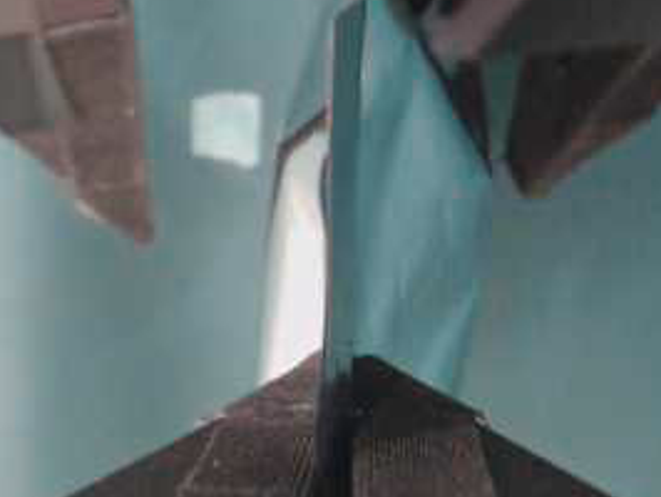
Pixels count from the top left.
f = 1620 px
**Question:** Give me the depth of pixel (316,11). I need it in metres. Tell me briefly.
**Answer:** The depth of pixel (316,11) is 0.298 metres.

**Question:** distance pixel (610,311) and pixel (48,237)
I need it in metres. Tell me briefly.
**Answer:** In the real scene, pixel (610,311) and pixel (48,237) are separated by 0.112 metres, point to point.

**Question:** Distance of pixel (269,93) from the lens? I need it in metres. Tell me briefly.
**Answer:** Pixel (269,93) lies at roughly 0.305 metres from the camera.

